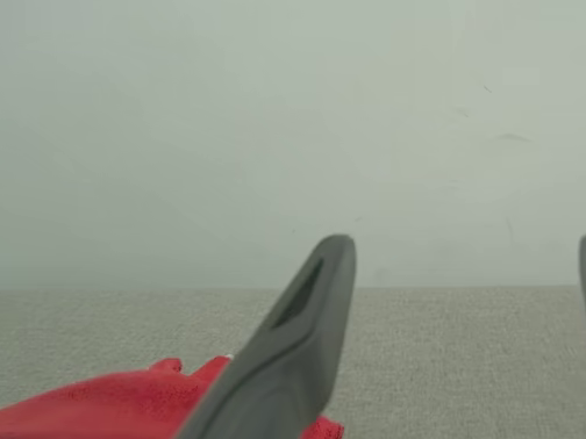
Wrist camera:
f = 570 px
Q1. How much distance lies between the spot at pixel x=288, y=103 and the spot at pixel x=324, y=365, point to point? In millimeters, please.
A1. Just about 512 millimeters.

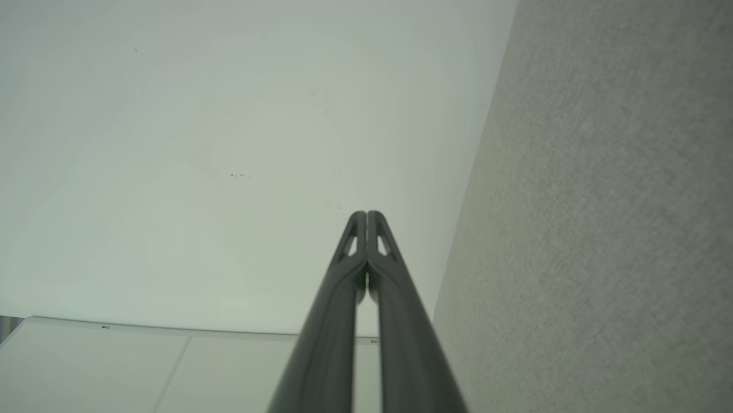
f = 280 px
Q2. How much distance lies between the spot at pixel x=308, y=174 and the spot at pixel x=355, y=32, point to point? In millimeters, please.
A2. Just about 287 millimeters.

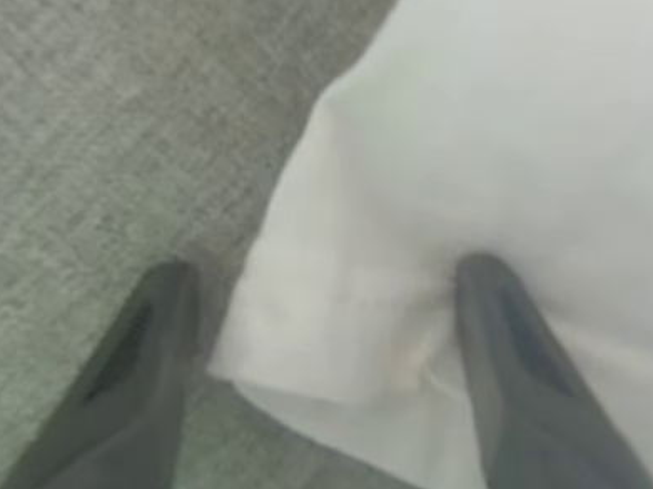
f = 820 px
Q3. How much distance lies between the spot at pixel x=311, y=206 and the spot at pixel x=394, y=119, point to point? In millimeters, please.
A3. Just about 17 millimeters.

